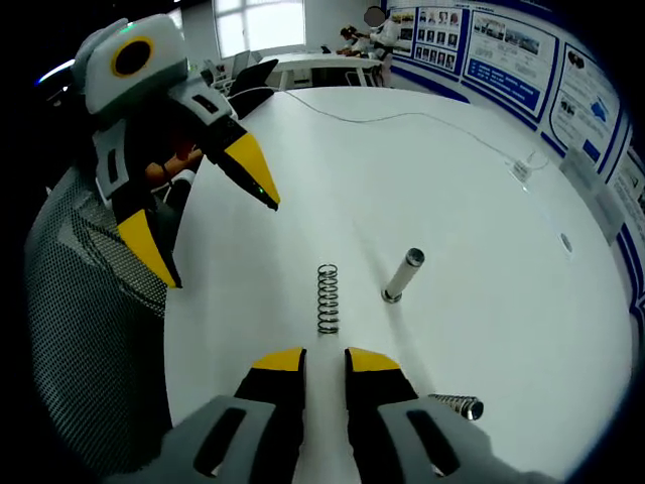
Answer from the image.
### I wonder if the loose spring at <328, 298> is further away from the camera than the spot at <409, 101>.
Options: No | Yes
No

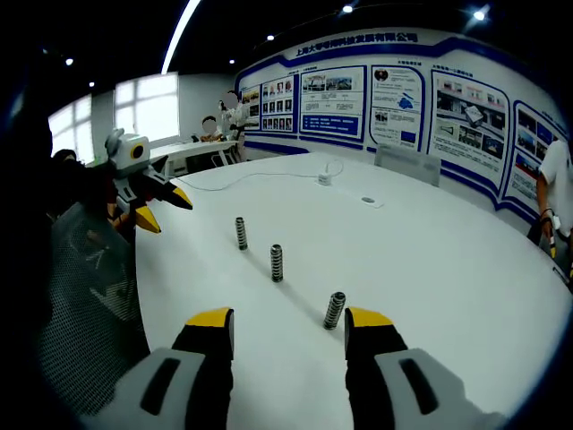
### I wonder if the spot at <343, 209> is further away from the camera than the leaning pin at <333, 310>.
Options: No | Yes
Yes

